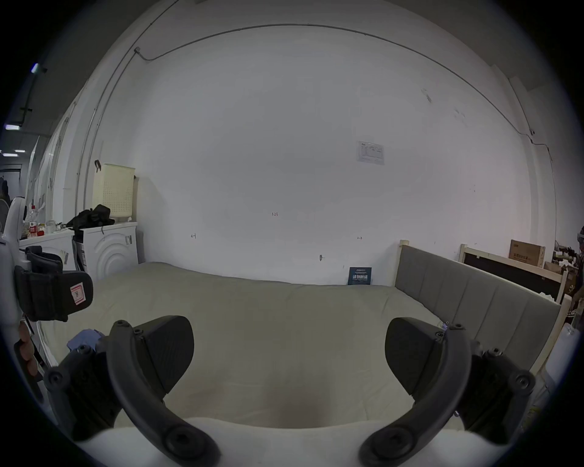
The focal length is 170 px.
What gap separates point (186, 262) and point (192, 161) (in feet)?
2.645

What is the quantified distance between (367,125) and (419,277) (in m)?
1.123

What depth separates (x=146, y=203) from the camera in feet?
3.916

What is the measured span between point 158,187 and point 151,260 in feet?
2.175

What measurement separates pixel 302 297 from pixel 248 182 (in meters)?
0.830

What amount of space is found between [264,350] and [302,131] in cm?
128.7

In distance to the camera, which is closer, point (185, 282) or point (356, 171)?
point (185, 282)

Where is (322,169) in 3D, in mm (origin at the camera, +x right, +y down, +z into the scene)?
(209, -442, 1126)

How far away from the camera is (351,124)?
107.9 cm

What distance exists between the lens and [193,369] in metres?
0.348

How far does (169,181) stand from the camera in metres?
1.165

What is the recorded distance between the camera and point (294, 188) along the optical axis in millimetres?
1145

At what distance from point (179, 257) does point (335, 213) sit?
49.98 inches

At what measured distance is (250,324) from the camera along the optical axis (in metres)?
0.638

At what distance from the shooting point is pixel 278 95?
1.060 metres

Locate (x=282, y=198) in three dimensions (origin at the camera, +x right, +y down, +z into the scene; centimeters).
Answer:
(-6.5, -24.2, 115.3)

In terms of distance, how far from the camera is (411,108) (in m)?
1.019

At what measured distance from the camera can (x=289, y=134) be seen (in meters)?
1.103

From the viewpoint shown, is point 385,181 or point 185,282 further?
point 385,181

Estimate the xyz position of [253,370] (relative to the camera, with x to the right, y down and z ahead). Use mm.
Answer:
(-114, 405, 403)
